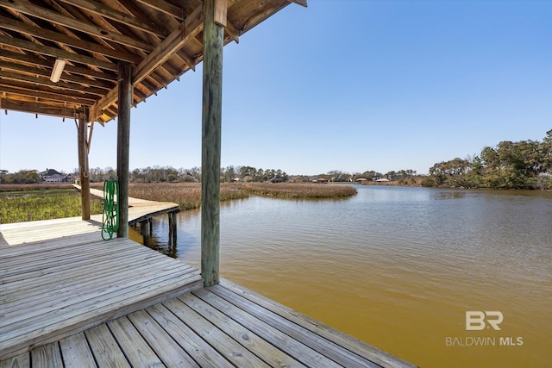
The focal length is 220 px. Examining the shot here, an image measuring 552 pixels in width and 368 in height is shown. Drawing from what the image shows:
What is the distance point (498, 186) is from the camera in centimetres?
3538

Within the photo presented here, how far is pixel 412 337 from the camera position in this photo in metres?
3.01

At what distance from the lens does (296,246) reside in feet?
22.2

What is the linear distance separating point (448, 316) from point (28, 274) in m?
5.58

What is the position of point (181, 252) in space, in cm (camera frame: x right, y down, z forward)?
(-267, 195, 633)

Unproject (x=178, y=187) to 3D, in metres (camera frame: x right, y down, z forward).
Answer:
(-10.96, 0.39, 25.27)

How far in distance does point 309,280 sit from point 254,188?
25936 millimetres

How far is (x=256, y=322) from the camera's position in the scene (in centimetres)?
171

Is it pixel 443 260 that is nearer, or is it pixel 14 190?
pixel 443 260

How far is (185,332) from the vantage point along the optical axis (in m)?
1.60

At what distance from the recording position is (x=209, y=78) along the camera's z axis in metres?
2.26

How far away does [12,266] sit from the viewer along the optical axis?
2744mm

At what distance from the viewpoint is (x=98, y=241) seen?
3.81 m

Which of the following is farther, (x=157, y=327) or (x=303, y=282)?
(x=303, y=282)

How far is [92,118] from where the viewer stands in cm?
566

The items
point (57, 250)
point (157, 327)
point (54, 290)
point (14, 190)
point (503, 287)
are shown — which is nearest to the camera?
point (157, 327)

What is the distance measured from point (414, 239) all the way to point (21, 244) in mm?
9690

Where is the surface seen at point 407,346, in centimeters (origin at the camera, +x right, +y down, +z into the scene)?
(169, 210, 288)

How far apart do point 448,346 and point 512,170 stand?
4633 cm

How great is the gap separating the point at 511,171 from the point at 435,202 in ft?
89.3

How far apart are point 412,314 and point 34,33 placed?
6.51 m

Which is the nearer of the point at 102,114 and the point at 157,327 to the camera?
the point at 157,327

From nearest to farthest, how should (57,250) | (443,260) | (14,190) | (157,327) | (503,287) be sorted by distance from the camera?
1. (157,327)
2. (57,250)
3. (503,287)
4. (443,260)
5. (14,190)
